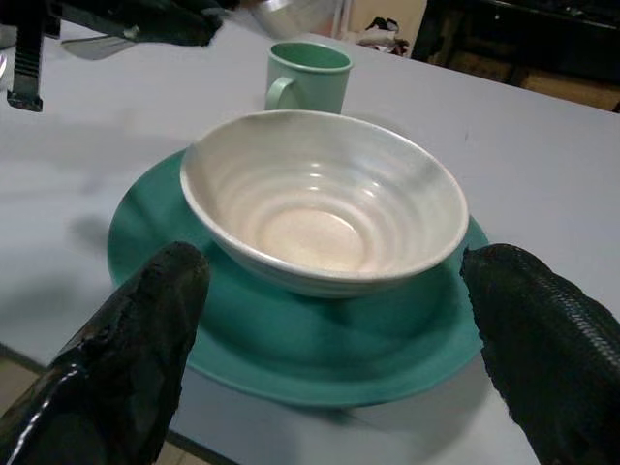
Is the distance from the camera to the point at (x=364, y=222) greater than the distance to the point at (x=370, y=385)? -> Yes.
Can you tell me which is farther away, the point at (x=94, y=19) or the point at (x=144, y=449)? -> The point at (x=94, y=19).
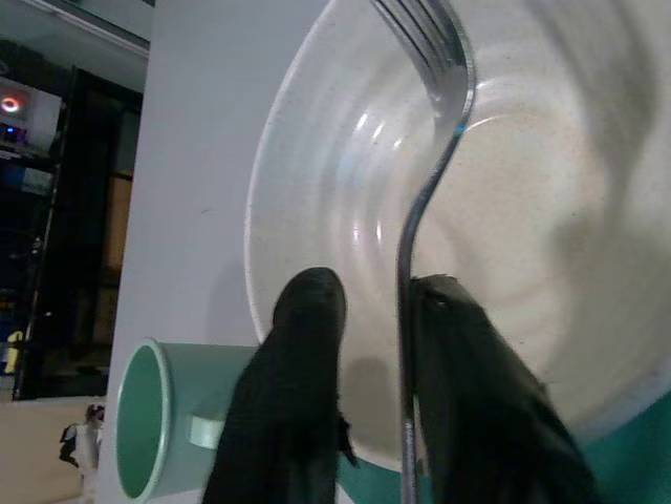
Is the distance from the camera to the point at (x=433, y=278) greater than the distance to the point at (x=277, y=144)? -> No.
Can you tell me which is farther away, the point at (x=521, y=293) or the point at (x=462, y=318)? -> The point at (x=521, y=293).
